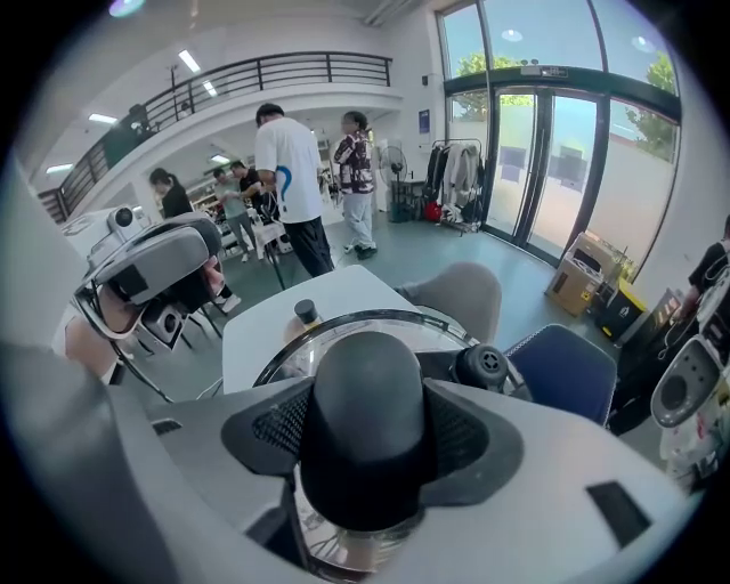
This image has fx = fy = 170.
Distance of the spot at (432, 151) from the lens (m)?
2.77
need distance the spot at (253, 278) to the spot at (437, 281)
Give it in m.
2.91
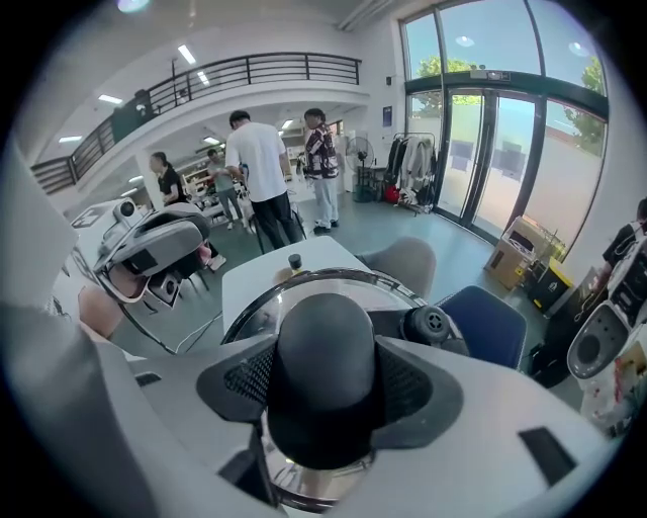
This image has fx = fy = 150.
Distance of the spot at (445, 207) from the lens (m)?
2.93
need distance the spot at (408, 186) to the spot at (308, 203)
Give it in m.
2.73
